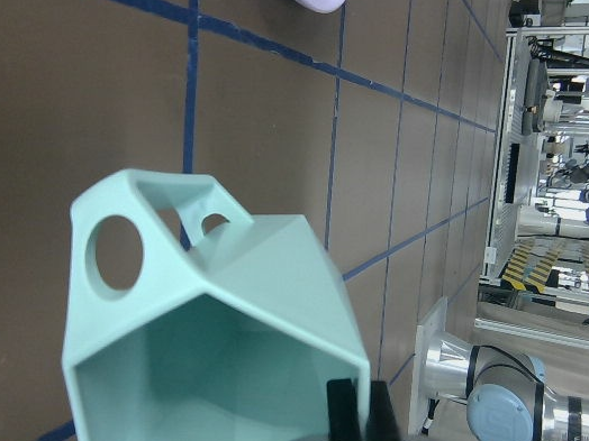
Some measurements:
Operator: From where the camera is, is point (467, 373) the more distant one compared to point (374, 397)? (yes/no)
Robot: Yes
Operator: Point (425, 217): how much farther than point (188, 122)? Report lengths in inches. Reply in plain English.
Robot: About 25.2 in.
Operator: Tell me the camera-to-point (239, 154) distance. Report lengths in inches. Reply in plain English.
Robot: I'd say 16.0 in.
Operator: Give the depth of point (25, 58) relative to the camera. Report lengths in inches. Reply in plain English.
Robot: 9.6 in, roughly.
